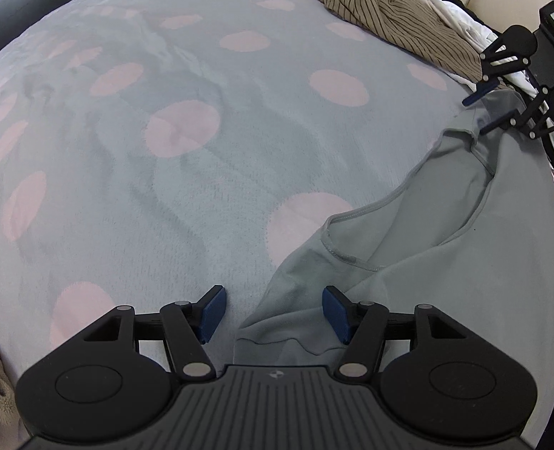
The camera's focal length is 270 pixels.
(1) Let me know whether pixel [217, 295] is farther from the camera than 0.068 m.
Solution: yep
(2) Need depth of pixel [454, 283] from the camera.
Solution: around 0.160 m
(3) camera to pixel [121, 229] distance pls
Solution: around 0.166 m
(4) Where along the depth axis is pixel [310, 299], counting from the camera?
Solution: around 0.151 m
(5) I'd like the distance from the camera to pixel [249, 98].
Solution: around 0.234 m
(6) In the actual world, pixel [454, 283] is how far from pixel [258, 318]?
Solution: around 0.141 m
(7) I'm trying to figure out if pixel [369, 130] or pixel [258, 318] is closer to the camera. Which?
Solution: pixel [258, 318]
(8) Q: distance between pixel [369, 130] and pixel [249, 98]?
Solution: around 0.117 m
